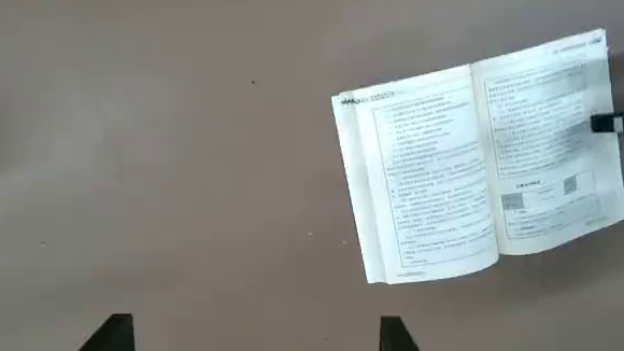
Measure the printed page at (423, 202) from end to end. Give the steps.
Physical size ≈ 23.6 cm
Opposite edges: (400, 81), (438, 278)
Apparent size = √((438 − 400)² + (278 − 81)²) = 201 px
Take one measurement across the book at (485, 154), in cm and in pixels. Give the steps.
Physical size ≈ 24.0 cm
Opposite edges: (464, 65), (510, 255)
Apparent size = √((510 − 464)² + (255 − 65)²) = 195 px
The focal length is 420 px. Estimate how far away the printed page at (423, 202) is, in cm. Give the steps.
Distance from the camera = focal length × physical size / apparent size = 420 × 23.6 / 201 = 49.3 cm
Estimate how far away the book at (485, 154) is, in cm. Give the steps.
Distance from the camera = focal length × physical size / apparent size = 420 × 24.0 / 195 = 51.7 cm
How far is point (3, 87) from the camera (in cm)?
47.1
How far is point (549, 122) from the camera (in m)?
0.475
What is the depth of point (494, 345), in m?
0.555
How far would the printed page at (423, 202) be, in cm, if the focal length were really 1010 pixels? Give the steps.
Distance from the camera = focal length × physical size / apparent size = 1010 × 23.6 / 201 = 118.6 cm
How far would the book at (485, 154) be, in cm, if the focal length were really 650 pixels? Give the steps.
Distance from the camera = focal length × physical size / apparent size = 650 × 24.0 / 195 = 80.0 cm
